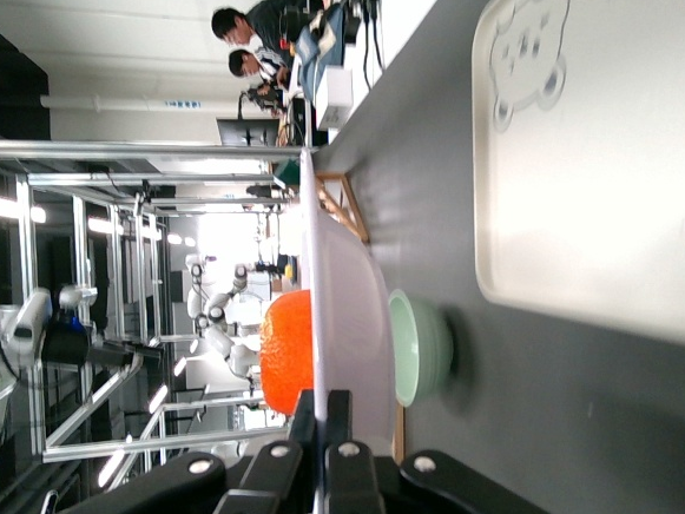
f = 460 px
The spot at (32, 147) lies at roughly 127.9 cm from the camera.
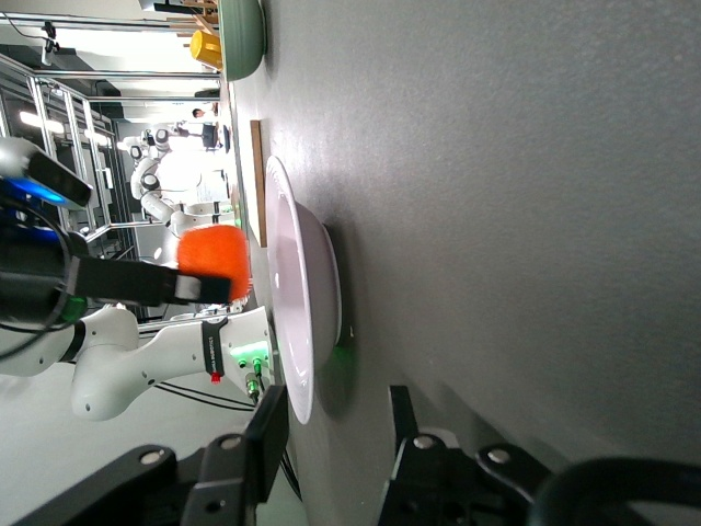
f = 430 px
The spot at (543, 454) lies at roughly 11.8 cm from the camera.
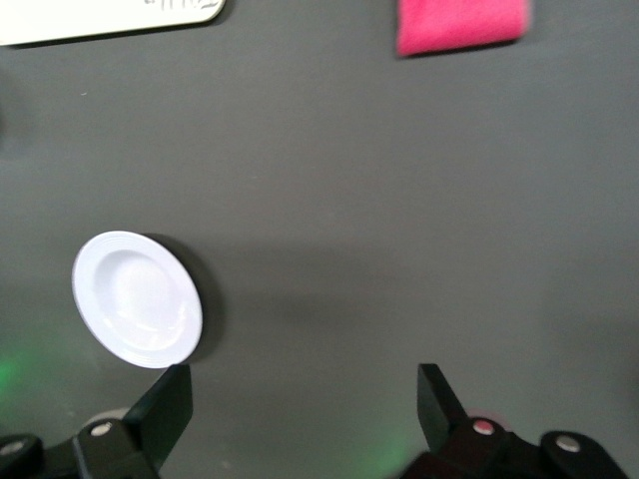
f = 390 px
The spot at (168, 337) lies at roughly 58.7 cm from the camera.
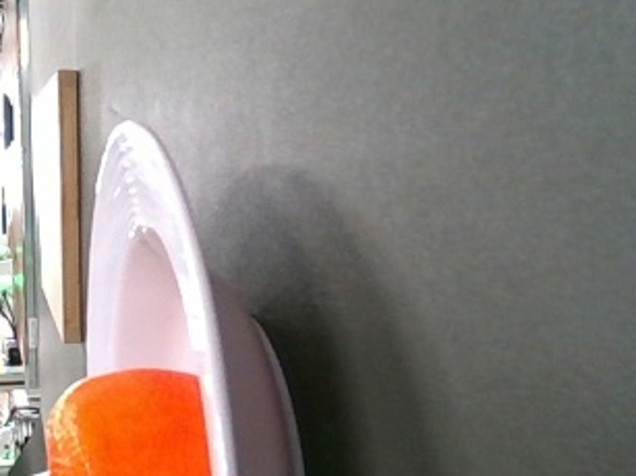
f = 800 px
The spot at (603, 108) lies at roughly 10.7 cm from the camera.
